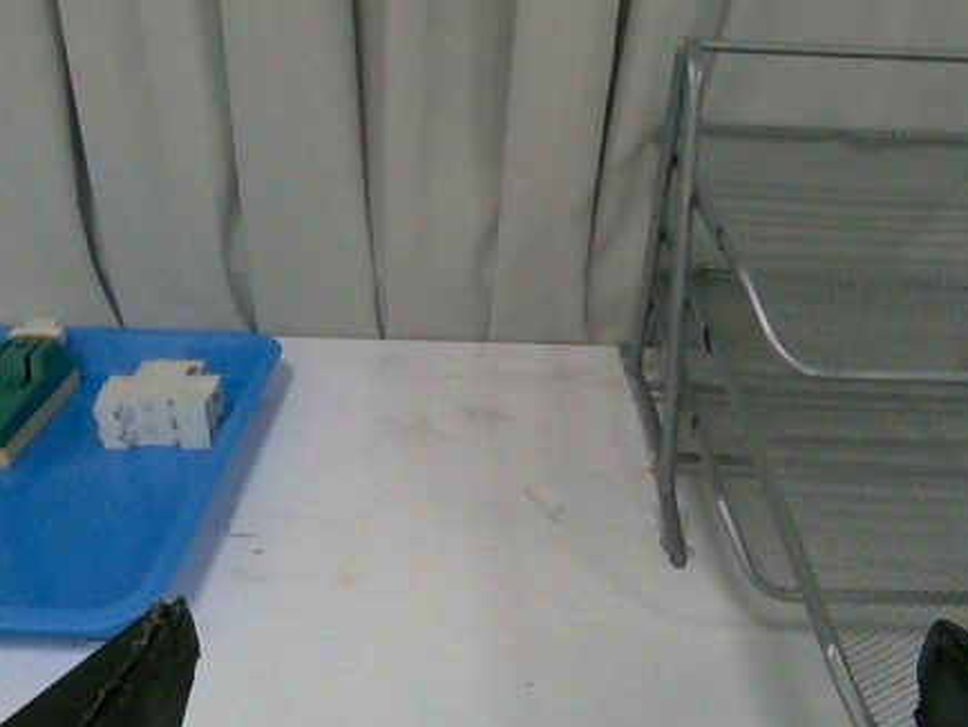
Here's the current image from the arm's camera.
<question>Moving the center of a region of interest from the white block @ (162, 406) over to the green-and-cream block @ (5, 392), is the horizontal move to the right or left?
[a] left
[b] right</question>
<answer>a</answer>
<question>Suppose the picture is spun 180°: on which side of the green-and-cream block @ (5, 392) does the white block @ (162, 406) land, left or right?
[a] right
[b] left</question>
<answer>b</answer>
